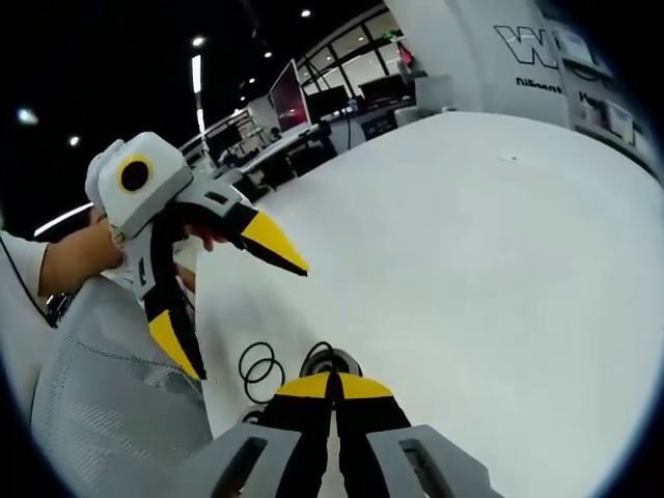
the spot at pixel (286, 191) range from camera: 523 mm
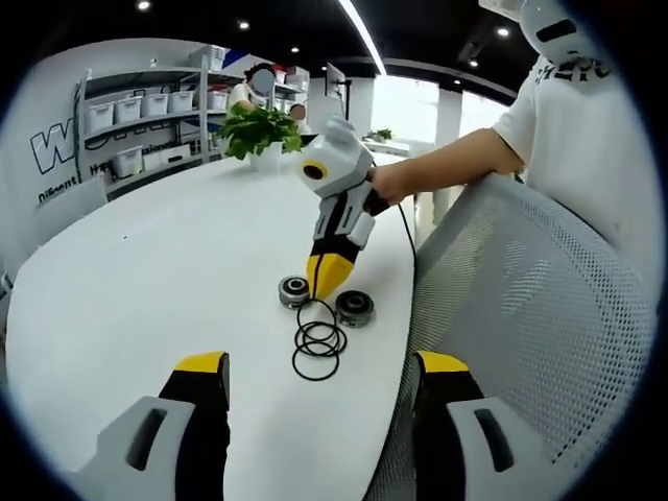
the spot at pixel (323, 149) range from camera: 212 mm
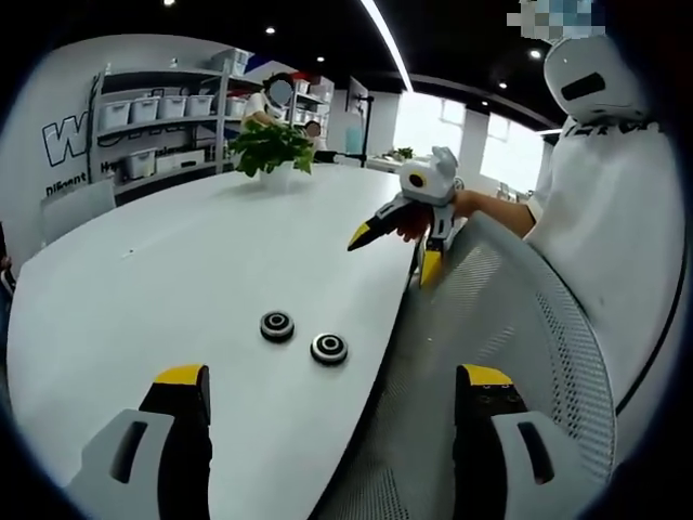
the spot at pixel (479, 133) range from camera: 3941 mm
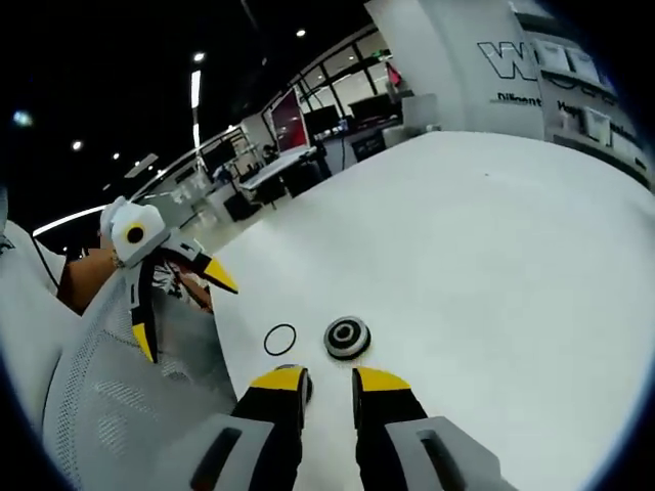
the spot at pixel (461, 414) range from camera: 106 mm
